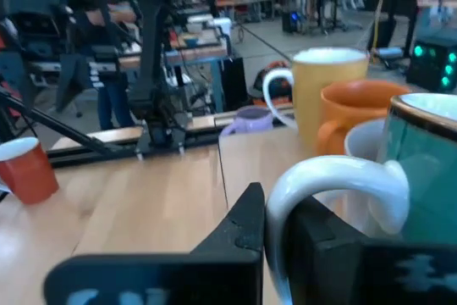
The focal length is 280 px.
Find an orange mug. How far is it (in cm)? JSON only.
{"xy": [16, 159], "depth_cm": 53.6}
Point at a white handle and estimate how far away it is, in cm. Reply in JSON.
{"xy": [280, 72], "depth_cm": 35.9}
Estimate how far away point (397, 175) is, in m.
0.084
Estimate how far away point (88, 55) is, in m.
0.383
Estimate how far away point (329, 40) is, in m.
4.761
